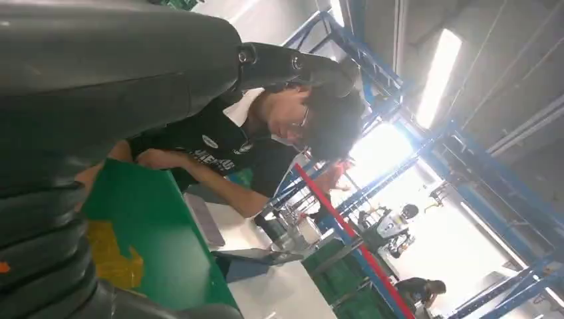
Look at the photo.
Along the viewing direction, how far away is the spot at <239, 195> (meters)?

0.894 meters

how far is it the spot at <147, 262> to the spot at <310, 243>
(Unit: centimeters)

54.8 centimeters

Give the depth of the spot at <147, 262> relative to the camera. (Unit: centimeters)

44.6 centimeters

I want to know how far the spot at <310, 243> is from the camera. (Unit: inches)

35.2 inches

